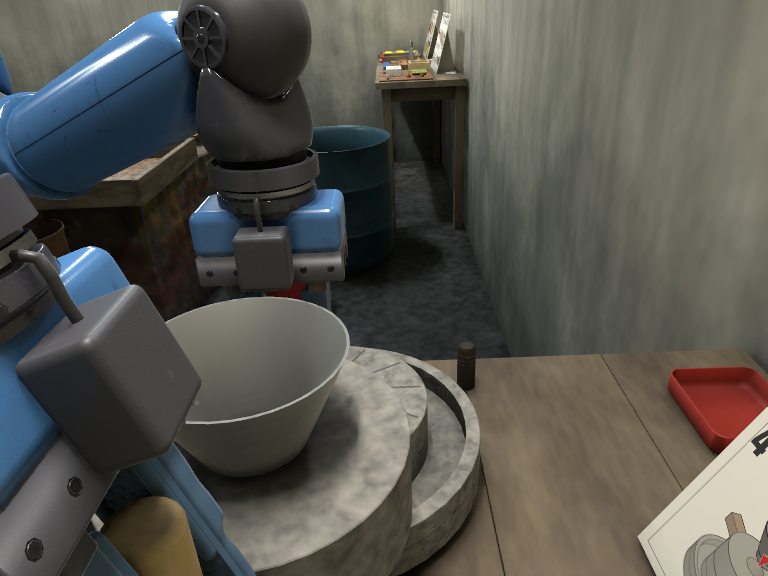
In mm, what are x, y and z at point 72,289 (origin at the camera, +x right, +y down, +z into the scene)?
(-86, 0, 160)

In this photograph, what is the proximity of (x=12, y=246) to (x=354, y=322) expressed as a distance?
230.3 centimetres

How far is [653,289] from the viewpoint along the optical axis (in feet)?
3.09

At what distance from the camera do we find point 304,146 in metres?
0.36

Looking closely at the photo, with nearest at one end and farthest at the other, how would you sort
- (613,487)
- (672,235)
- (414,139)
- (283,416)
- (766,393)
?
1. (283,416)
2. (613,487)
3. (766,393)
4. (672,235)
5. (414,139)

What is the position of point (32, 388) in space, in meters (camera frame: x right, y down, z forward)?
(-0.080, 0.023, 0.133)

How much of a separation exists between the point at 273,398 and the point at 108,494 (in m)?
0.15

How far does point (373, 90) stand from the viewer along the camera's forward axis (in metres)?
4.50

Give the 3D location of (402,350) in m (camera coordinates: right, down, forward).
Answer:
(0.071, 0.239, 2.226)

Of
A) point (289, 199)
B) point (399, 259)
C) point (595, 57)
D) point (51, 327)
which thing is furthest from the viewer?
point (399, 259)

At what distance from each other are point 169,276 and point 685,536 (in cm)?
222.1

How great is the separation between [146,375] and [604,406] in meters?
0.56

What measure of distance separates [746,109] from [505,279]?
5.027 feet

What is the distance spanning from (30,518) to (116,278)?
0.08 meters

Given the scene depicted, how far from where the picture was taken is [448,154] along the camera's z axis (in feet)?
13.63

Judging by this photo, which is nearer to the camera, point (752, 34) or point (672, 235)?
point (752, 34)

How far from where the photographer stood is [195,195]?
8.298 ft

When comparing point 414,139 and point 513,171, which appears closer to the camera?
point 513,171

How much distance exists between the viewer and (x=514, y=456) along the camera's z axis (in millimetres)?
547

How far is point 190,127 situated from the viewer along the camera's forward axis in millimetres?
372

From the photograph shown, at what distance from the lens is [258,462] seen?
0.918 feet

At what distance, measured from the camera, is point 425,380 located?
58.7cm

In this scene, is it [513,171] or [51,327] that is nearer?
[51,327]
